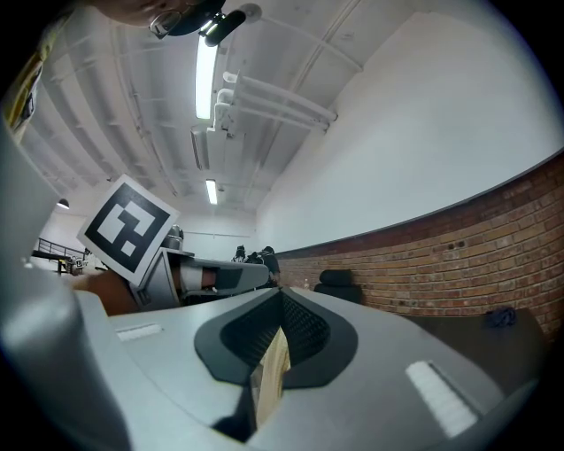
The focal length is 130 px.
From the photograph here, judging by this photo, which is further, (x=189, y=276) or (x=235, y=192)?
(x=235, y=192)

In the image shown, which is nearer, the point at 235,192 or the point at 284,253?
the point at 284,253

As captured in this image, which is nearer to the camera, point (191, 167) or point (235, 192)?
point (191, 167)

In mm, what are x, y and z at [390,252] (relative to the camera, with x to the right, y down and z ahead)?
(864, 223, 883)

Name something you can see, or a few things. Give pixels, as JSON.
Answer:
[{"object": "cloth", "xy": [272, 375]}]

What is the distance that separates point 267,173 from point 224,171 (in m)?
1.02

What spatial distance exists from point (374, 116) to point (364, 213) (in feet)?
2.96

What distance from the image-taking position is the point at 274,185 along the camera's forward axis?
3232 millimetres

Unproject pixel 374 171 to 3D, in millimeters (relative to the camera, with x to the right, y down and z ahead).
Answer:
(763, -445, 934)

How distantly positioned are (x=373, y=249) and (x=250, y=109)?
6.137ft

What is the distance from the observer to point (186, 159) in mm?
2589

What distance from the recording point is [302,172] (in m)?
2.03

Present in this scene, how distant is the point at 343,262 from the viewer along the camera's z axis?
4.436 feet

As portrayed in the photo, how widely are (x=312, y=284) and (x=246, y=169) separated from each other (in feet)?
8.79

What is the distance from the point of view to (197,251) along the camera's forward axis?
3.87 metres

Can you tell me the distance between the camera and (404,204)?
28.38 inches

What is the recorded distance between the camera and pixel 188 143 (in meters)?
2.14

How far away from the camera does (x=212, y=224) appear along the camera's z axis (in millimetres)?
4250
